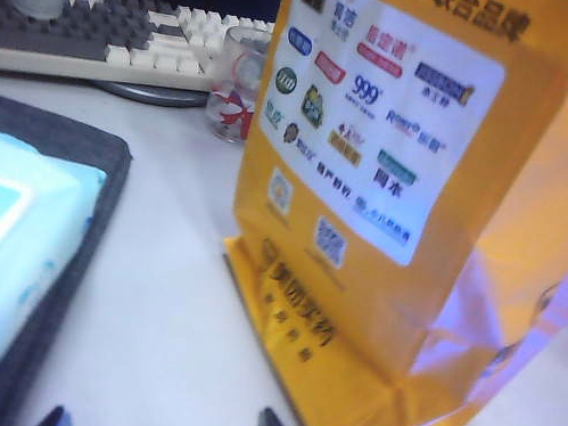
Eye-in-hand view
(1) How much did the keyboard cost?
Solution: Can't tell from the photo
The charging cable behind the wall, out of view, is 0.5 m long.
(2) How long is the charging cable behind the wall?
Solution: The charging cable behind the wall is 0.5 m long.
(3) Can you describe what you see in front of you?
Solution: A yellow-orange bag printed with brand logos and QR codes stands on a white surface, with a keyboard and a clear cup behind it and a light blue and white package on a dark tray to the left.
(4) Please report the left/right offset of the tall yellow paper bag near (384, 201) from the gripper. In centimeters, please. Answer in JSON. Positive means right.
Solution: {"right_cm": 7.2}
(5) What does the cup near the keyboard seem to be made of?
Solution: Clear glass or plastic
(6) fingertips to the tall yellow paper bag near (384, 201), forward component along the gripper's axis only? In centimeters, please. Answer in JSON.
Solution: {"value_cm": 10.8}
